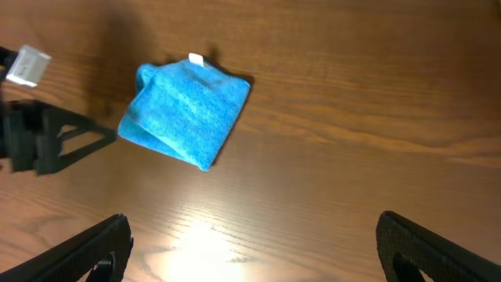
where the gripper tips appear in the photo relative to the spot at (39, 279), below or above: above
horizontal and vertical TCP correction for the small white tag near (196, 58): 0.08 m to the left, 0.03 m up
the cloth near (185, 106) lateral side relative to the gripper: left
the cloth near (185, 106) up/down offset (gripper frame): 0.03 m down
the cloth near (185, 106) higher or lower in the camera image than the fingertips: higher
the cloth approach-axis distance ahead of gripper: 0.27 m
